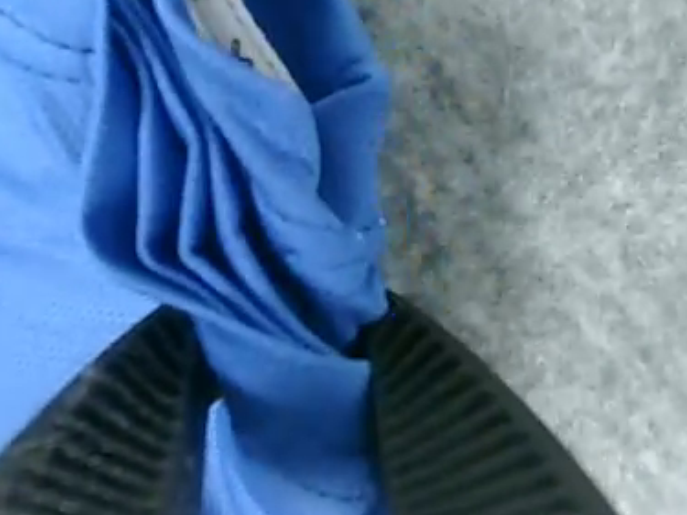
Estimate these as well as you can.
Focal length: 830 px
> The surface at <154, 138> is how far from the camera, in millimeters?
~115 mm
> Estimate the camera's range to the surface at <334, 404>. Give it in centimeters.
~11.7 cm
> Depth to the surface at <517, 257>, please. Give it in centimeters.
~13.9 cm
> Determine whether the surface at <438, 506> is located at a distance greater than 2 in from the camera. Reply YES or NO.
YES
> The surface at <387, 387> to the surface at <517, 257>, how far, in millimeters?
~41 mm
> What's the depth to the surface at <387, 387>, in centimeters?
~10.9 cm
